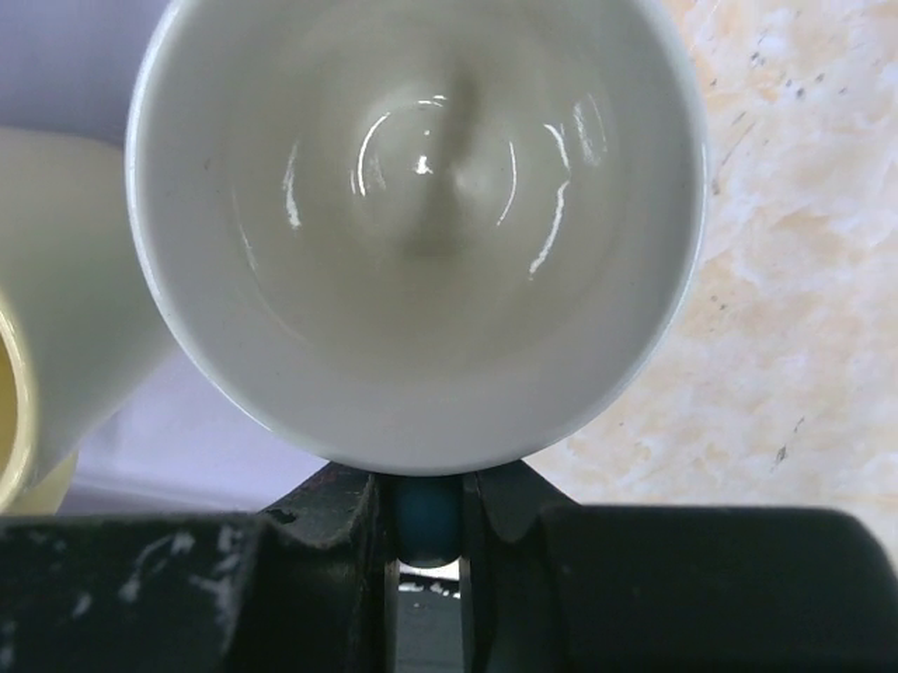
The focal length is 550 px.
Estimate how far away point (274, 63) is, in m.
0.099
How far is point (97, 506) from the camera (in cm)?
20.3
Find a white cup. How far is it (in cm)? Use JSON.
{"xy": [416, 216], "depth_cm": 16.2}
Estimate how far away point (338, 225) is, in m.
0.139
